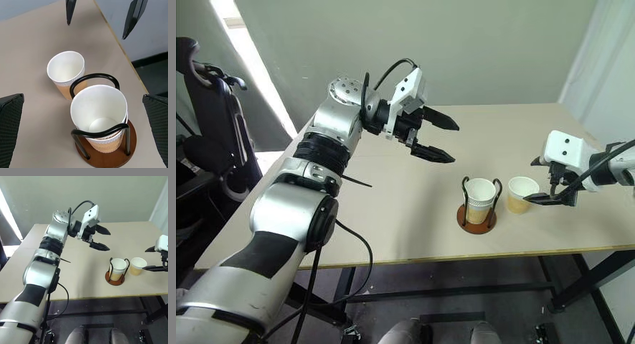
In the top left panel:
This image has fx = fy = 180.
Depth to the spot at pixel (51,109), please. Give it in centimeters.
37.6 cm.

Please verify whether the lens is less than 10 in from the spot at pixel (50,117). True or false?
False.

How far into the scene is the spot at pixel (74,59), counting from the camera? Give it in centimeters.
35.3 cm.

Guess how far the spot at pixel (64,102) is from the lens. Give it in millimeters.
380 mm.

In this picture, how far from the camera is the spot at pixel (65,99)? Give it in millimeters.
385 mm.

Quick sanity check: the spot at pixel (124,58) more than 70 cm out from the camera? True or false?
False.

